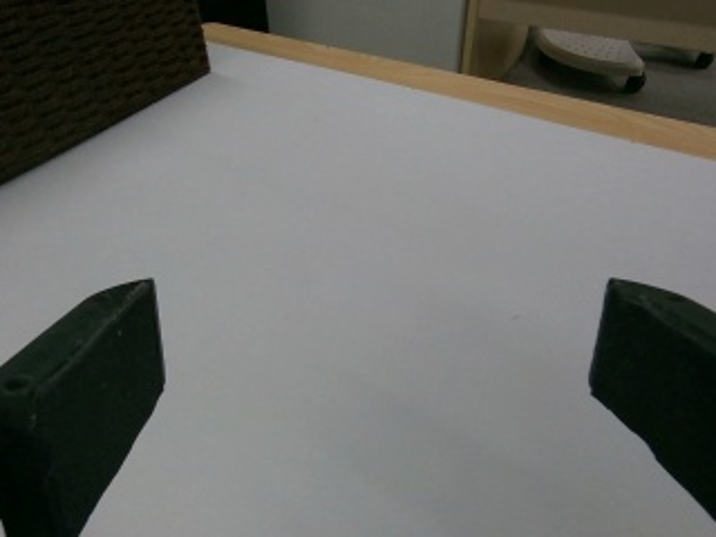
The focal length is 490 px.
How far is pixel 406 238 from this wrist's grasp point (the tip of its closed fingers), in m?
0.215

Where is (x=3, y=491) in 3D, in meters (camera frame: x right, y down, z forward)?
(-0.046, 0.029, 0.060)

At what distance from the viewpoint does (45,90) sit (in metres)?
0.386

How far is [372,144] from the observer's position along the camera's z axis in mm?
408

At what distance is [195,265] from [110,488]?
14.3cm

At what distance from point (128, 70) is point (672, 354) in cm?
48.9

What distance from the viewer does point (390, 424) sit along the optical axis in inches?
9.12

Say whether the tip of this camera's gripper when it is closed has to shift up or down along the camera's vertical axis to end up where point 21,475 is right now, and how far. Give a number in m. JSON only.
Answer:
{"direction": "down", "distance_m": 0.020}

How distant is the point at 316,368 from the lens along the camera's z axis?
255 mm

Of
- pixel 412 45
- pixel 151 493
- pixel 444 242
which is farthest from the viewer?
pixel 412 45

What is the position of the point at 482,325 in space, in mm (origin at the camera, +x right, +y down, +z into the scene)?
(68, 31, 272)

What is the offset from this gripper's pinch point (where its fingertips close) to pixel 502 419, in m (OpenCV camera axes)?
(0.065, 0.065, 0.119)

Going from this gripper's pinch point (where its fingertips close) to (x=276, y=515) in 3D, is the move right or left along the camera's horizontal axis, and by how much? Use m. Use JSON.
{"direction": "left", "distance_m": 0.037}

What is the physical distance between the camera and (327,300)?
28.7 centimetres

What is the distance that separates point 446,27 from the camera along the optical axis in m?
1.437

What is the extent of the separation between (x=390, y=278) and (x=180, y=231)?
0.504ft

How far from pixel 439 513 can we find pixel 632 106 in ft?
5.746

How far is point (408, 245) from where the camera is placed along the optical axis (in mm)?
320

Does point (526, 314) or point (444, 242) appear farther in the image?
point (444, 242)

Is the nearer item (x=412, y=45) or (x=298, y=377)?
(x=298, y=377)

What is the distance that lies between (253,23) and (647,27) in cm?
106.6

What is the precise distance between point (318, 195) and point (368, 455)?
0.656 feet

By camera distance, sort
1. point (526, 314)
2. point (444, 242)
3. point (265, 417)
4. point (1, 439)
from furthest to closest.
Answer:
point (444, 242), point (526, 314), point (265, 417), point (1, 439)

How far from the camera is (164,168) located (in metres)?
0.395

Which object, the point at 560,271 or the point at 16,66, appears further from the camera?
the point at 16,66

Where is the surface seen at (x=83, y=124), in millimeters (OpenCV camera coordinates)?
(-246, -130, 422)

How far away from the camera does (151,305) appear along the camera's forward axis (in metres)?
0.087
